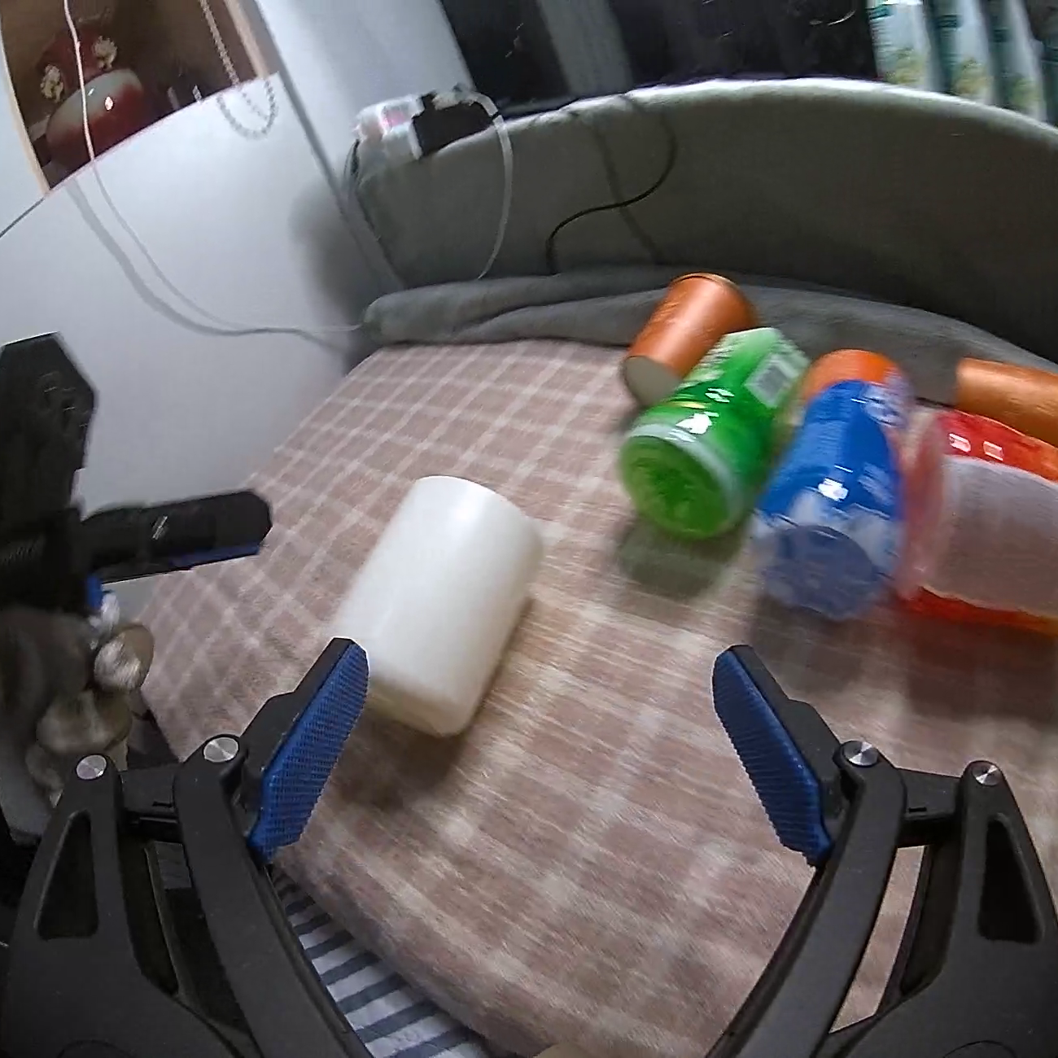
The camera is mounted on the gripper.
Trading the positions of the green bottle at pixel x=693, y=456 and the white cup at pixel x=431, y=608, which of them, the white cup at pixel x=431, y=608 or the green bottle at pixel x=693, y=456, moves to the left? -> the green bottle
In a copy of this image mirrored top-to-bottom, is the green bottle at pixel x=693, y=456 to the right or left of the white cup at pixel x=431, y=608? -> right
